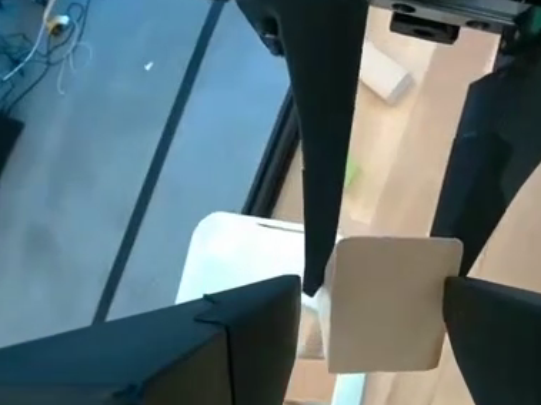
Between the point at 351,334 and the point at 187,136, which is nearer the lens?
The point at 351,334
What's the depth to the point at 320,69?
0.11 meters
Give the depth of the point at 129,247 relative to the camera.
1.76 meters
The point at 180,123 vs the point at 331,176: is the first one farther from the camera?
Yes
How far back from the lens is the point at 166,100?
1.86 meters
